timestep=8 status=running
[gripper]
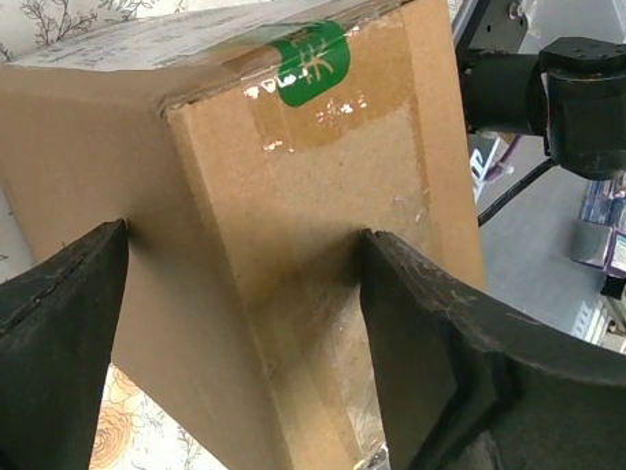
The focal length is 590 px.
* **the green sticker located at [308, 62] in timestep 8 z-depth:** 123 millimeters
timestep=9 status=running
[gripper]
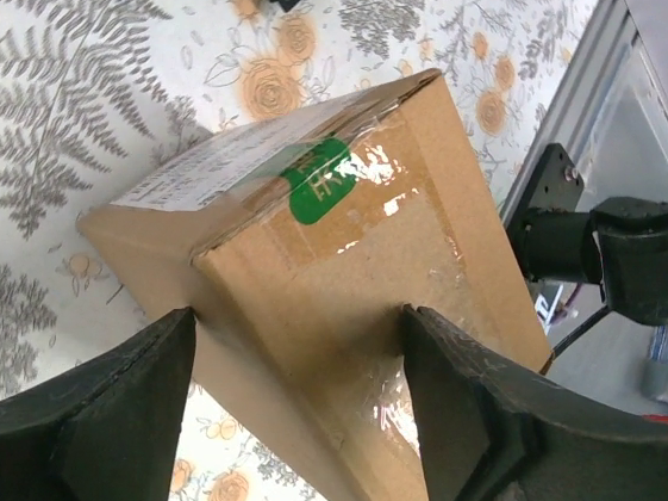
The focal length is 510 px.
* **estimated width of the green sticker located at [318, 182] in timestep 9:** 15 millimeters
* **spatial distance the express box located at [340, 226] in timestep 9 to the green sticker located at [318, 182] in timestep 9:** 13 millimeters
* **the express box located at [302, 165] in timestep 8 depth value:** 126 millimeters
